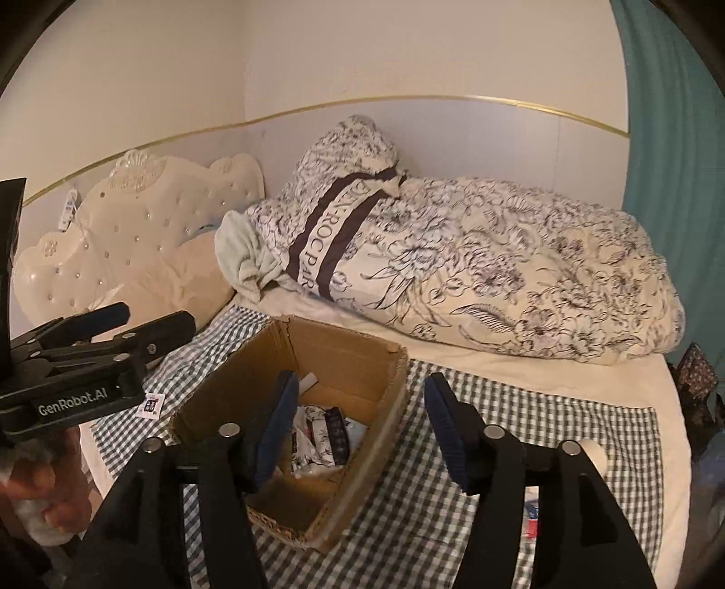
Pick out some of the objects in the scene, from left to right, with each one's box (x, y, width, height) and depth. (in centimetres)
1. beige pillow: [94, 231, 139, 110], 67.5 cm
2. brown cardboard box: [171, 317, 239, 235], 42.9 cm
3. floral duvet: [246, 116, 438, 248], 51.8 cm
4. black white plastic package: [291, 406, 76, 71], 35.9 cm

